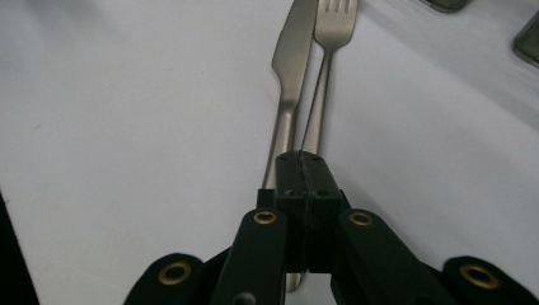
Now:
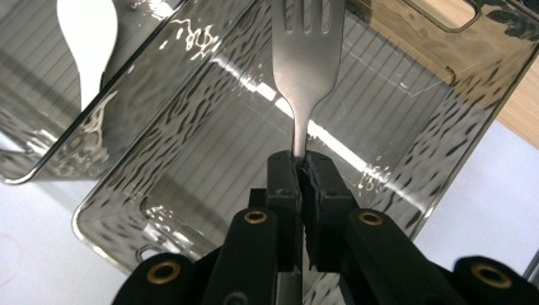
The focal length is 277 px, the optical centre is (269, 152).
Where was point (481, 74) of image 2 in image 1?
out of view
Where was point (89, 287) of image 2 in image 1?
[434, 137]
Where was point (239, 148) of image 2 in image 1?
out of view
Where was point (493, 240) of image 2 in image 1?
out of view
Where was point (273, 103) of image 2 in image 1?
out of view
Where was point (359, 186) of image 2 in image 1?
out of view
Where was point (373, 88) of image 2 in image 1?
out of view
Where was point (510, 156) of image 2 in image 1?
out of view
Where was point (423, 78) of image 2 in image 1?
out of view
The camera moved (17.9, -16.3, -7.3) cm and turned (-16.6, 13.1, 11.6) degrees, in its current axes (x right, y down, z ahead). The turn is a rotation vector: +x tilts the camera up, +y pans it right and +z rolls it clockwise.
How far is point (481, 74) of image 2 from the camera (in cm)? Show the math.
In image 1: out of view, so can't triangulate
Depth ≈ 20.7 cm
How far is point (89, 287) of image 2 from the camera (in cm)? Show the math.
In image 1: (434, 137)
Lens distortion: small
Corrected for the turn = (434, 137) rotated by (16.6, -13.1, -11.6) degrees = (352, 32)
Shift in x = 352 − 89 = 263 px
Pixels from centre = 352 − 269 = 83 px
Depth = (focal length × move right − pixels from centre × move ahead) / shift = (277 × 17.9 − 83 × (-7.3)) / 263 = (4958.3 − (-605.9)) / 263 = 5564.2 / 263 = 21.2 cm
